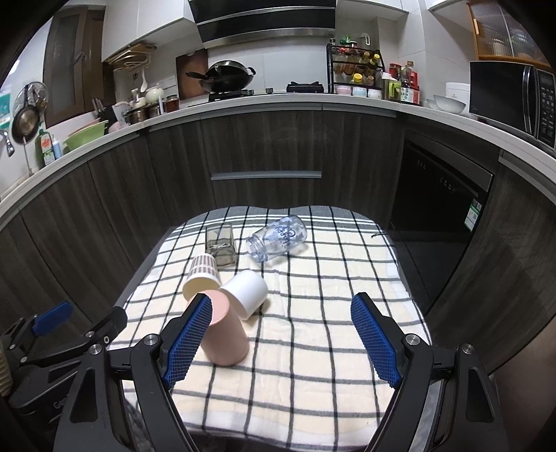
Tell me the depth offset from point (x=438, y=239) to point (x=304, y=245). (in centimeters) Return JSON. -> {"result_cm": -11.3}
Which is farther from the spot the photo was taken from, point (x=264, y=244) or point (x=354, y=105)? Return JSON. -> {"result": "point (x=354, y=105)"}
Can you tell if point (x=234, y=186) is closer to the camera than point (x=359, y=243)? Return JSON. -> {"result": false}
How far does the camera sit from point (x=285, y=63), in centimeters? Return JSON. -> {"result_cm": 112.6}
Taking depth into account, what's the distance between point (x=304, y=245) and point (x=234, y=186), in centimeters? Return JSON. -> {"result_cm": 76.8}
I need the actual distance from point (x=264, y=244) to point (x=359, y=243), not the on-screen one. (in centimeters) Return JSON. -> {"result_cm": 23.4}
